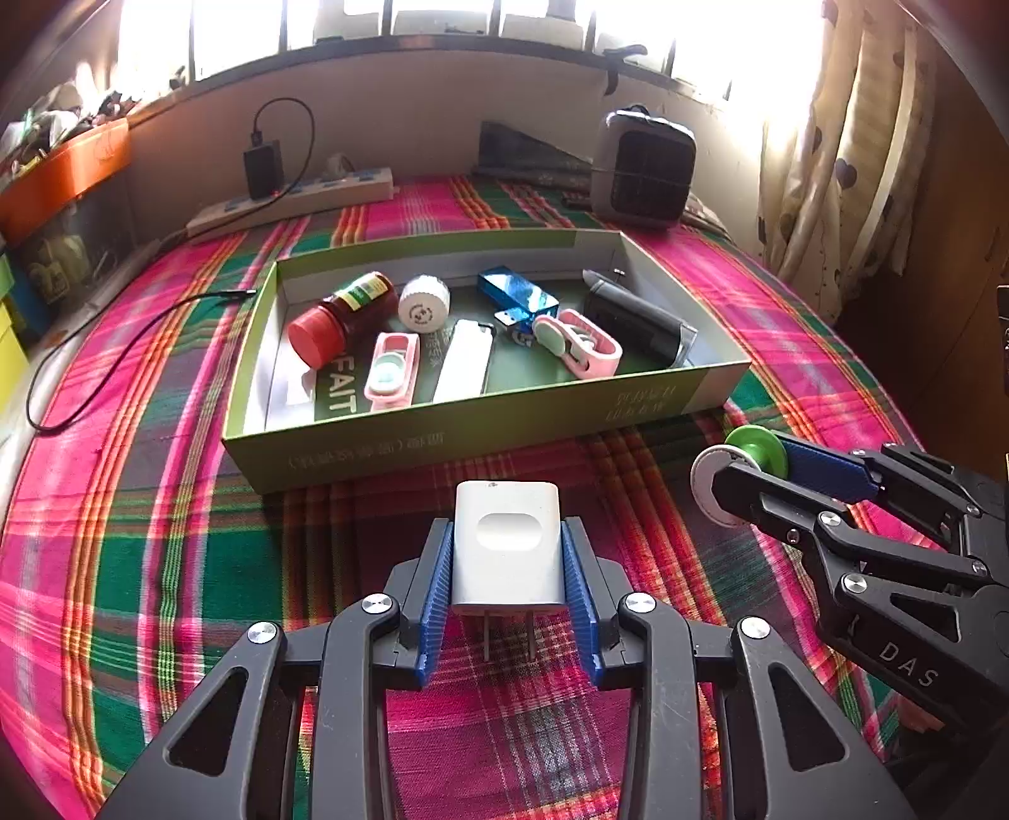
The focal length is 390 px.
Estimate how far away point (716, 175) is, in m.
0.507
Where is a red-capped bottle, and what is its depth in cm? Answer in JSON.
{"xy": [362, 306], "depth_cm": 17.7}
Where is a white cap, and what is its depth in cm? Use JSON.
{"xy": [425, 294], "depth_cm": 18.7}
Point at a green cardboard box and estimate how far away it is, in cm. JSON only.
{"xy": [299, 425], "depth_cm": 11.5}
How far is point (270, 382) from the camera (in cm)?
17.0
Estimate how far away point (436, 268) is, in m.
0.233
